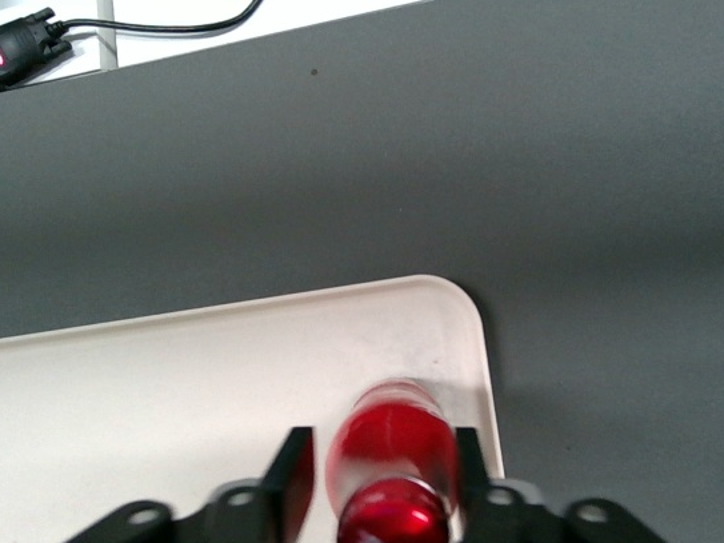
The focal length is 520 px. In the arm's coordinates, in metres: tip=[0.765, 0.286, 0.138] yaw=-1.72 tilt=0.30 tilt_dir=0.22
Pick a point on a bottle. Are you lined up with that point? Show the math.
Bottle: pixel (391, 456)
Going straight down, the gripper lands at: (376, 454)
Error right in the image ≈ 0.007 m
Error up in the image ≈ 0.002 m
Image right, in the arm's axes = (cos(yaw), sin(yaw)) = (cos(-1.72), sin(-1.72)) = (-0.149, -0.989)
Image up, in the arm's axes = (-sin(yaw), cos(yaw)) = (0.989, -0.149)
Move = error right * image right + error up * image up = 0.007 * (-0.149, -0.989) + 0.002 * (0.989, -0.149) = (0.001, -0.007) m
Goal = tip + move = (0.765, 0.286) + (0.001, -0.007) = (0.766, 0.279) m
Length of the move = sqrt(0.001^2 + (-0.007)^2) = 0.007 m
Lined up (within 0.02 m)? 0.007 < 0.02, so yes
